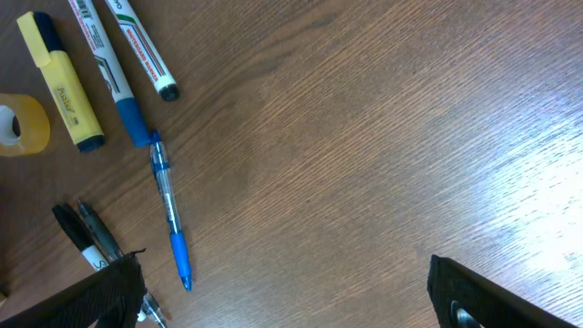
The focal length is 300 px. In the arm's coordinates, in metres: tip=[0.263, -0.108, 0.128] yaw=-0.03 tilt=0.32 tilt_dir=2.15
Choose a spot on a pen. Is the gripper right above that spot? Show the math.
Pen: at (158, 159)
Going straight down, the gripper lands at: (323, 180)
Gap right in the picture ≈ -0.135 m
Gap up in the picture ≈ 0.013 m
Picture right, in the arm's axes = (cos(yaw), sin(yaw)) = (cos(-0.03), sin(-0.03)) = (1.000, -0.030)
Picture up, in the arm's axes = (-sin(yaw), cos(yaw)) = (0.030, 1.000)
Move = gap right × picture right + gap up × picture up = -0.135 × (1.000, -0.030) + 0.013 × (0.030, 1.000) = (-0.135, 0.017) m
New position = tip + move = (0.263, -0.108) + (-0.135, 0.017) = (0.128, -0.091) m
Distance to move = √((-0.135)² + 0.017²) = 0.136 m
Lined up (within 0.02 m)? 0.136 ≥ 0.02, so no
